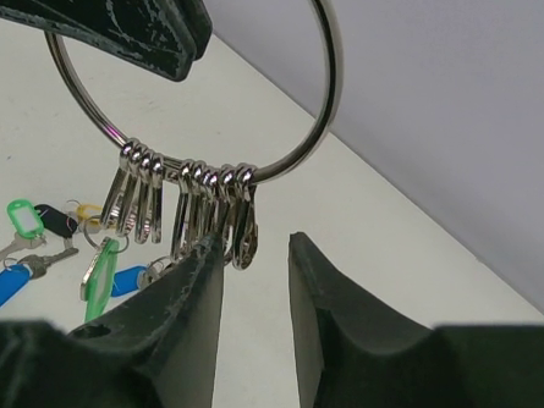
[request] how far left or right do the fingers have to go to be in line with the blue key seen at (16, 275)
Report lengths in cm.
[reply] Left 20.7 cm
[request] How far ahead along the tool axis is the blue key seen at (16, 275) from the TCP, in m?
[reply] 0.116 m
